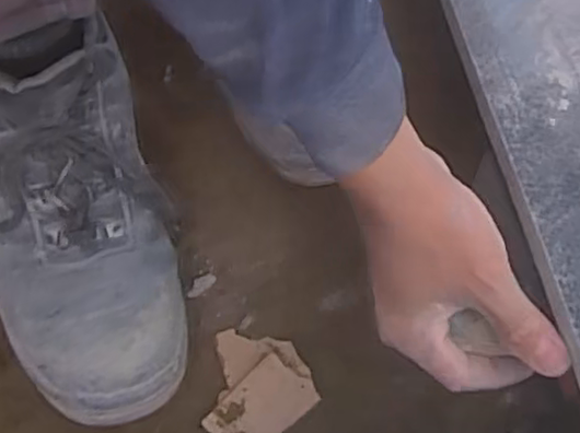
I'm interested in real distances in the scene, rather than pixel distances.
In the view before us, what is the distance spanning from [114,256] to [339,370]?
6.41 inches

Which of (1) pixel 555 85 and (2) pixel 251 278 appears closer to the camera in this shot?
(1) pixel 555 85

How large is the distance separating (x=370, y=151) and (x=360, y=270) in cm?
19.8

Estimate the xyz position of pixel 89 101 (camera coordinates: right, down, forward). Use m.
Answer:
(-0.116, -0.067, 0.420)

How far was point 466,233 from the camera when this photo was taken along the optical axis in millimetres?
333

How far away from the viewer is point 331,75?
0.286m

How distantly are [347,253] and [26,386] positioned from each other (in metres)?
0.224

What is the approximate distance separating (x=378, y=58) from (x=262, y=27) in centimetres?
6.0

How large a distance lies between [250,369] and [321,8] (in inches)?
10.37

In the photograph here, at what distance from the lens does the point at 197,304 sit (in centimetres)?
49.9

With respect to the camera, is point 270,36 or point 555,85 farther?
point 555,85

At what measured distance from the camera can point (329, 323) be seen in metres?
0.490

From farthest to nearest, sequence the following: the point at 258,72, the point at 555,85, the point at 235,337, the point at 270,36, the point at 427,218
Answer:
the point at 235,337
the point at 555,85
the point at 427,218
the point at 258,72
the point at 270,36

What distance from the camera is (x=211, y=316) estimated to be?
1.627 ft

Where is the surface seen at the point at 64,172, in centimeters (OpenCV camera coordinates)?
(-13.3, -2.6, 42.6)

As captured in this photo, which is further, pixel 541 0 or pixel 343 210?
pixel 343 210

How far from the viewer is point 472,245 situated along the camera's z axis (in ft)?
1.092

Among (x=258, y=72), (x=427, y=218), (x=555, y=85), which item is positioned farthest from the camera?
(x=555, y=85)

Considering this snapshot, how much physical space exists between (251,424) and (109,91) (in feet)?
0.725

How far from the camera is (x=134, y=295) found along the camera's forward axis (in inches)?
17.02

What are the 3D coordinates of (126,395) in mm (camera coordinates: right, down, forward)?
(-94, 103, 418)

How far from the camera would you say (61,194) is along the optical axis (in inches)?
17.00

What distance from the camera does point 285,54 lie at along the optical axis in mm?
272
